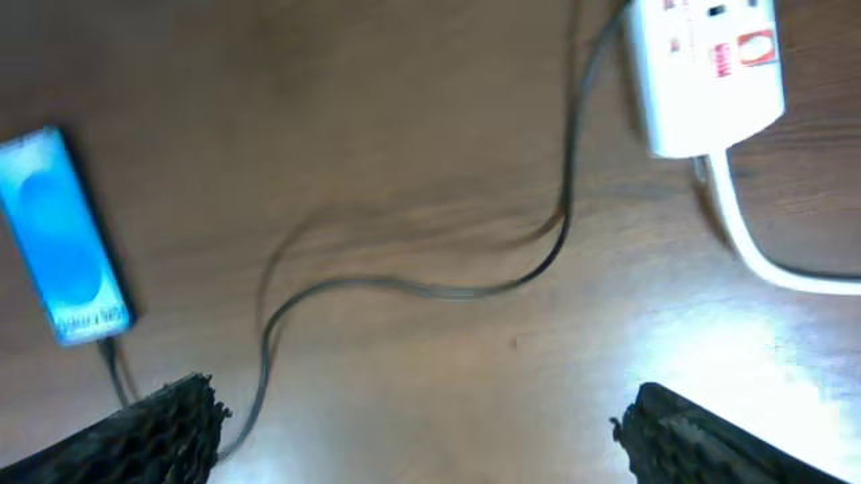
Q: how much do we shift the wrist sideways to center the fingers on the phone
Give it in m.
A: Left 0.294 m
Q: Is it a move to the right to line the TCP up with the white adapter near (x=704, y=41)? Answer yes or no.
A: Yes
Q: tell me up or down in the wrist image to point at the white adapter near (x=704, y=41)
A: Up
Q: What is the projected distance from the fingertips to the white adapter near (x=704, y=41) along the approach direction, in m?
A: 0.185 m
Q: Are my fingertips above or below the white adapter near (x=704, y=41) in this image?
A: Below
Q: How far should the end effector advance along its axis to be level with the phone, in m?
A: 0.238 m
